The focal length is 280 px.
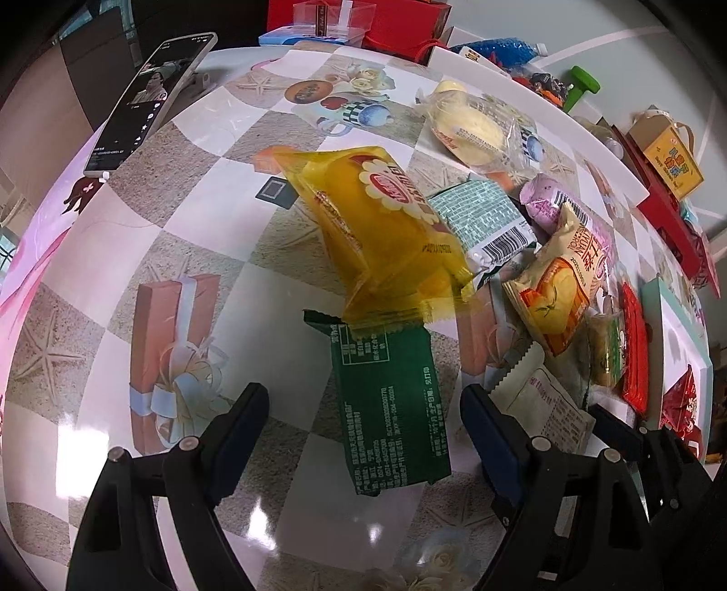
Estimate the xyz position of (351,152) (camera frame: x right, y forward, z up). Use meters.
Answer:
(-0.005, 0.112, 0.072)

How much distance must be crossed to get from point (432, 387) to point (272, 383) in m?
0.070

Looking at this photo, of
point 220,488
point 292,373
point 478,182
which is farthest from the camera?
point 478,182

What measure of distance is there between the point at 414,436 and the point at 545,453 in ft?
0.162

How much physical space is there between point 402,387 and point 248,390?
0.197 feet

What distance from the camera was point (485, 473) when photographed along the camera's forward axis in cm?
12.0

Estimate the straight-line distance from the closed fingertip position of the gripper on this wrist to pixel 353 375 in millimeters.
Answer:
30

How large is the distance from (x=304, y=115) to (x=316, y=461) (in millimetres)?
233

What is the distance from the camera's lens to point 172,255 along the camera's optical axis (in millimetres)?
127

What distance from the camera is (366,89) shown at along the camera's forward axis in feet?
0.660

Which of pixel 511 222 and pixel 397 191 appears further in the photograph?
pixel 511 222

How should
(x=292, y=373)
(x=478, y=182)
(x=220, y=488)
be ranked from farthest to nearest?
(x=478, y=182) → (x=292, y=373) → (x=220, y=488)

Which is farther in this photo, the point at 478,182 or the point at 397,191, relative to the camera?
the point at 478,182

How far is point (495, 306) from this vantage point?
0.490ft

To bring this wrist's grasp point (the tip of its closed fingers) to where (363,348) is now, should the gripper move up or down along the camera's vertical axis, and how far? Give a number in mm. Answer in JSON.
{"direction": "up", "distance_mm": 21}

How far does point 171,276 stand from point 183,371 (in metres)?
0.052

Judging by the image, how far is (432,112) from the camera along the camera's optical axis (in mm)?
160

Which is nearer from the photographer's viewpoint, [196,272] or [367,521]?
[367,521]

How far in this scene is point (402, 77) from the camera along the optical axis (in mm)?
210

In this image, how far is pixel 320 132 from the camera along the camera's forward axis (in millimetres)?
172

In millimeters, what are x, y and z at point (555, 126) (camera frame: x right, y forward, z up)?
(263, 245, 253)

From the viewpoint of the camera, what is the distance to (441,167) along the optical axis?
180 millimetres

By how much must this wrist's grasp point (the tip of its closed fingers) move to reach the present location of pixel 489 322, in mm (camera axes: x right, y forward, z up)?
(71, 15, 29)

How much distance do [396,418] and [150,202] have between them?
179 millimetres

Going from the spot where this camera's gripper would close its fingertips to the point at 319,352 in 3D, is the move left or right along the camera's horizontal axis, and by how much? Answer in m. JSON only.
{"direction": "left", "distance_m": 0.019}

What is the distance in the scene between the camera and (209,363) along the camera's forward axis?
0.118m

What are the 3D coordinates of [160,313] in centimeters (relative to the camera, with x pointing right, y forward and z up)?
(-10.6, 11.8, 0.0)
